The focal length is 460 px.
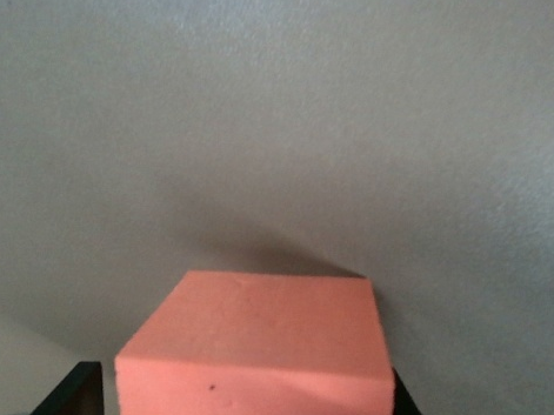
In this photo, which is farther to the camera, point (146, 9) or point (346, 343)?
point (146, 9)

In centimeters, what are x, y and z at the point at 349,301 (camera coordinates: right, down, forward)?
(2.1, 2.8, 13.4)

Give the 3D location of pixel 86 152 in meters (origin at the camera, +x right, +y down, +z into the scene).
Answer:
(-0.064, -0.019, 0.152)

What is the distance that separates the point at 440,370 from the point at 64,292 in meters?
0.137

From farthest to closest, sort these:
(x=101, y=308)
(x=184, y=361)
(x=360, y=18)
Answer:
(x=101, y=308)
(x=360, y=18)
(x=184, y=361)

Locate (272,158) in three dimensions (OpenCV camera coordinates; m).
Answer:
(-0.002, -0.016, 0.146)

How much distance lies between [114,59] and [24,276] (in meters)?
0.087

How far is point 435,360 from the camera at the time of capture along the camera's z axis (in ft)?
0.512

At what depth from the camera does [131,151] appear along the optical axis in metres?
0.150

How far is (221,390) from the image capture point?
0.100 m

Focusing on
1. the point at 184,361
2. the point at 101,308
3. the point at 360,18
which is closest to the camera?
the point at 184,361

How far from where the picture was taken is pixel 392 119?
0.140 meters

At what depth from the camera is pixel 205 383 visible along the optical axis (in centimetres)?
10.0

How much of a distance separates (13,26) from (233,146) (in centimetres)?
8.1

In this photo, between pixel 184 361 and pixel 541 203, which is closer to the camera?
pixel 184 361

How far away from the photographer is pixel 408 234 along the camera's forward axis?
0.148 meters

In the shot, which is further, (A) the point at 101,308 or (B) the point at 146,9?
(A) the point at 101,308

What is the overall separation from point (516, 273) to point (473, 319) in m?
0.020

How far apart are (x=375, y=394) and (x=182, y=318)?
0.053 meters

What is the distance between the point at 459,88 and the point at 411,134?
0.062 ft

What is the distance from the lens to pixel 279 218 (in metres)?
0.151

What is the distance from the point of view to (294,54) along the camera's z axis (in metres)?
0.139

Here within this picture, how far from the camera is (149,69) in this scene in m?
0.144
